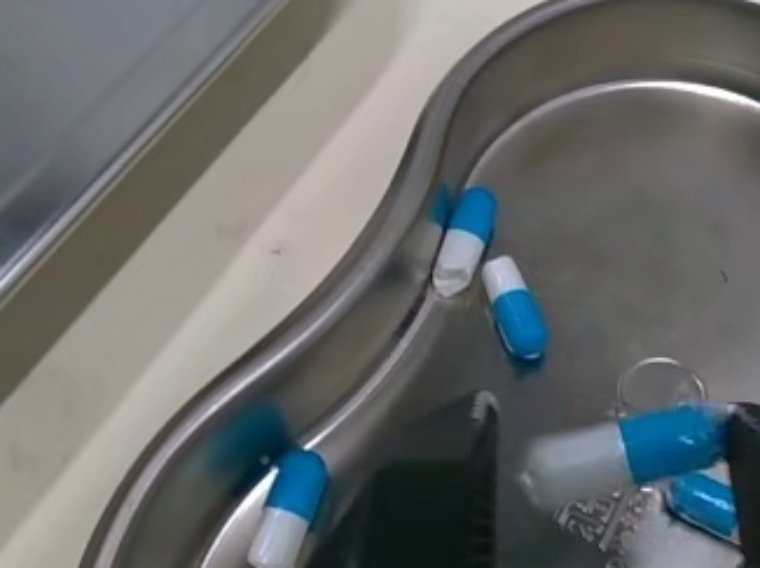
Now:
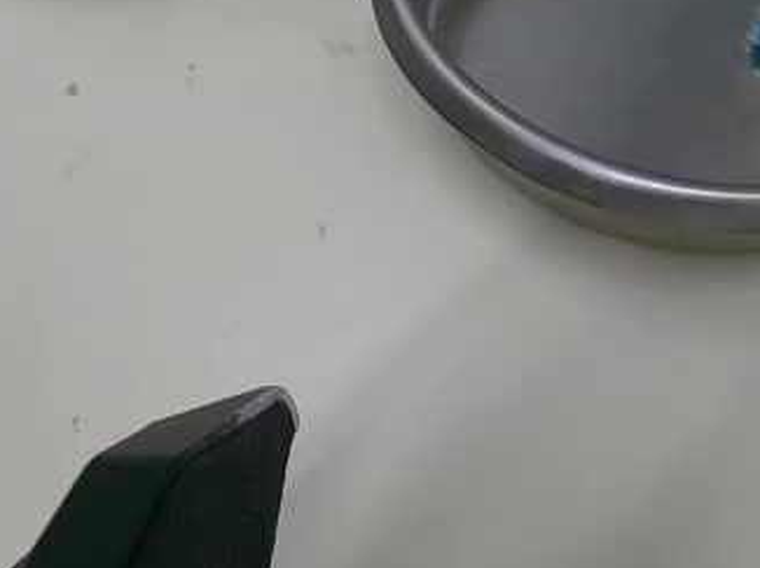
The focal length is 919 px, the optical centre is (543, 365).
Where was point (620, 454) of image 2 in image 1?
out of view
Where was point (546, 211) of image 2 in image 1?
out of view
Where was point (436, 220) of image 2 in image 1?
out of view
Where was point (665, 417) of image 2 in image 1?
out of view
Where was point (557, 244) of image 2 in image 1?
out of view
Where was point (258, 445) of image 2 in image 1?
on the gripper
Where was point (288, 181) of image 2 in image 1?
out of view
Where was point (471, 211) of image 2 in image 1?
out of view
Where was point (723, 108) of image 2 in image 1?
out of view
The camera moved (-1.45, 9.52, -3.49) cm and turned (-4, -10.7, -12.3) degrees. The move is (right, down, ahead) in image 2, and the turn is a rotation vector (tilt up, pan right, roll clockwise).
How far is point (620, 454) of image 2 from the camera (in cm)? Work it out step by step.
Match in image 1: out of view, so can't triangulate
Depth ≈ 14.5 cm
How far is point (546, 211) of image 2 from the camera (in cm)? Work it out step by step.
Match in image 1: out of view, so can't triangulate
Depth ≈ 16.5 cm
